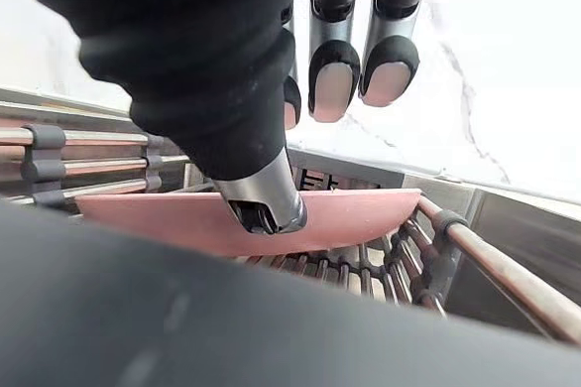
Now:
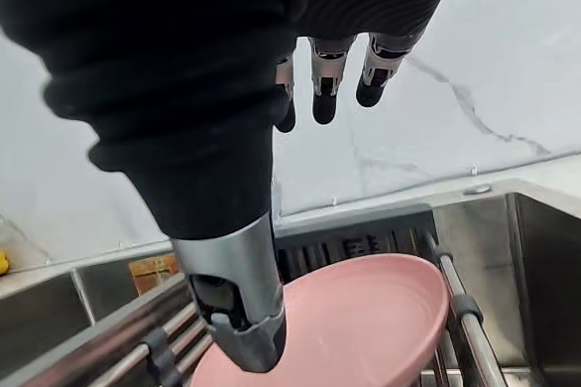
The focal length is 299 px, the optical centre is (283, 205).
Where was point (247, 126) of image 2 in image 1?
on the gripper
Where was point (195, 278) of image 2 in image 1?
on the gripper
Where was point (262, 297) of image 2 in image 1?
on the gripper
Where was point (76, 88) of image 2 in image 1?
on the gripper
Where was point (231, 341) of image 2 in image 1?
on the gripper
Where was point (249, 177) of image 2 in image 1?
on the gripper
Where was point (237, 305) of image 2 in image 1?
on the gripper
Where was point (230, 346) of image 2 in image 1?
on the gripper
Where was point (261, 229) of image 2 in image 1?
on the gripper
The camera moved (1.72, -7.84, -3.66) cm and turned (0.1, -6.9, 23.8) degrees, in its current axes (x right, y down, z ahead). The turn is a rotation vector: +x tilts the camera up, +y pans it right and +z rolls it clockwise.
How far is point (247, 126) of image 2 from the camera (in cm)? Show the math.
Match in image 1: it moves with the camera, so can't triangulate
Estimated depth ≈ 5.1 cm
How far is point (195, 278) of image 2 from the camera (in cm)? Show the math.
Match in image 1: it moves with the camera, so can't triangulate
Estimated depth ≈ 6.5 cm
